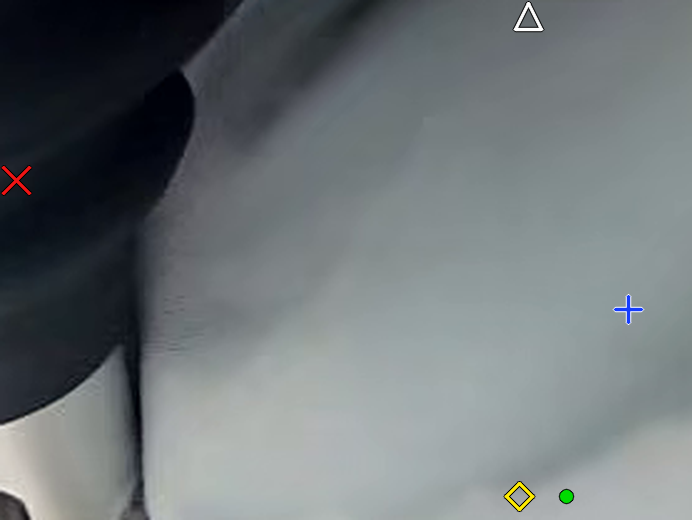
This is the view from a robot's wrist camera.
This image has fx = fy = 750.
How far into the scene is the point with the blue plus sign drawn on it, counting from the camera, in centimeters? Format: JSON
{"value_cm": 8.1}

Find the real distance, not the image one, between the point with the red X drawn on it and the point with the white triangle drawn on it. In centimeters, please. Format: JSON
{"value_cm": 5.3}

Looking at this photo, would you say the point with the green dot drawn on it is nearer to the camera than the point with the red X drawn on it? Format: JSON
{"value": false}

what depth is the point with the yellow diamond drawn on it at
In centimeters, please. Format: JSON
{"value_cm": 8.6}

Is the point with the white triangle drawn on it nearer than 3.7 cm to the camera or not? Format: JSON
{"value": false}

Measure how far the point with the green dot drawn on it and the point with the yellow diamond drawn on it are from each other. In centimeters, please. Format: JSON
{"value_cm": 0.5}

